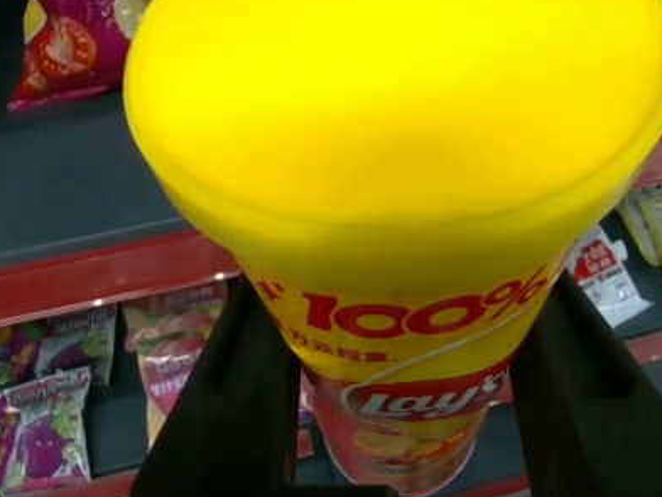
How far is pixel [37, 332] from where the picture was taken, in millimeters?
793
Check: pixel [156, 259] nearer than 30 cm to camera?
No
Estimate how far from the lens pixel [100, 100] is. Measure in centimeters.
46.3
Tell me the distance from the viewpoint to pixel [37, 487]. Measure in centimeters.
65.9
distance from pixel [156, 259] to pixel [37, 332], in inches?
21.4
